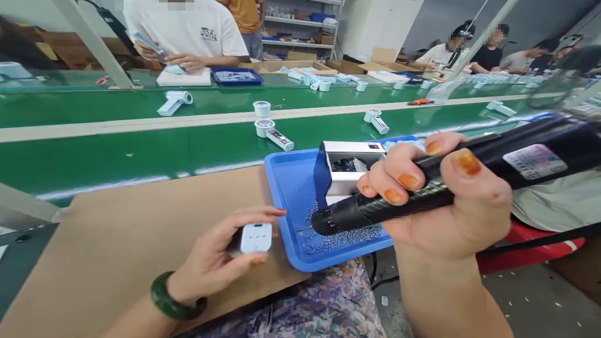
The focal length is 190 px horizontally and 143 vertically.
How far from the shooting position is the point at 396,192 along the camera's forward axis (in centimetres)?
11.6

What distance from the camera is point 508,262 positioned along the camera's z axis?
0.96m

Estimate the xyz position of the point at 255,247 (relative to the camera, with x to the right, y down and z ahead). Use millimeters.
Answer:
(-44, 106, 213)

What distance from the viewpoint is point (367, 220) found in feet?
0.49

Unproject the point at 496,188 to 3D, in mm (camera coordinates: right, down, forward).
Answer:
(92, 12, 77)

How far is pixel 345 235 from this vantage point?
1.194ft

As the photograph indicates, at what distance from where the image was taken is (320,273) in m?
0.45

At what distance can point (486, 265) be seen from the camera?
3.133 feet

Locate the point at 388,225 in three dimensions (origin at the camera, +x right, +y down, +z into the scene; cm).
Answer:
(7.6, 6.3, 15.6)

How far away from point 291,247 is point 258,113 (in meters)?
0.58

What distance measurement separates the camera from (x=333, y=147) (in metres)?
0.34

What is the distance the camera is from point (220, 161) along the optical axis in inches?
58.47

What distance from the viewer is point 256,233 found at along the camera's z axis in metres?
0.22
